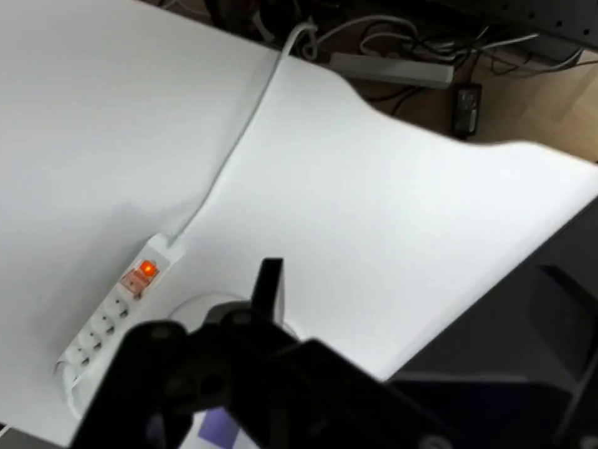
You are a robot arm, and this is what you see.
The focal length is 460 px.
Which sits in front relative to the camera, the white table at (358, 186) or the white power strip at (109, 311)?
the white table
Which sits in front relative to the camera, point (235, 208) or point (275, 43)?
point (235, 208)
Which sits in front relative to the camera, point (360, 373) or point (510, 378)?
point (360, 373)
How far from the camera would you say point (375, 120) is in centimeters?
around 57.5 cm
What's the depth to point (346, 169) in centimeters?
around 60.1 cm
The white table at (358, 186) to the white power strip at (109, 311), how far in centimeters?
around 41.8 cm
